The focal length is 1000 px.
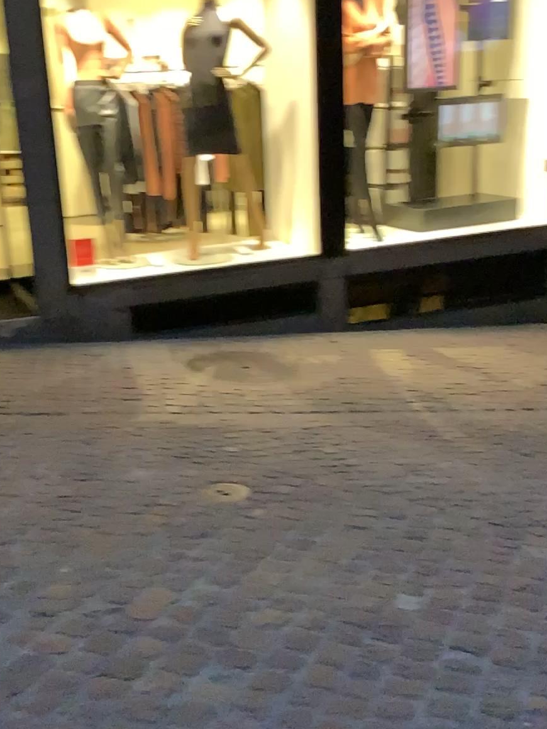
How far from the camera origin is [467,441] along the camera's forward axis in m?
4.60

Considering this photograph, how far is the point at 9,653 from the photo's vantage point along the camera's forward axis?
246cm

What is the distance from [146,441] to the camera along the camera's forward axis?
14.3 feet

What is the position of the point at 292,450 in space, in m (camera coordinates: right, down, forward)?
(0.08, 0.37, 4.29)

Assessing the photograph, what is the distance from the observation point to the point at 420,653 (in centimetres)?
257

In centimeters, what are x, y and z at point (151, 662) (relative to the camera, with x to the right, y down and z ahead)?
(-30, 74, 246)

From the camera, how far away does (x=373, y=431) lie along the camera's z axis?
15.3ft

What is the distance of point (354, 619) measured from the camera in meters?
2.73

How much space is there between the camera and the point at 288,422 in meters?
4.75

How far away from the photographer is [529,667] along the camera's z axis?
2515 mm

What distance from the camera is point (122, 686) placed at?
7.68 ft
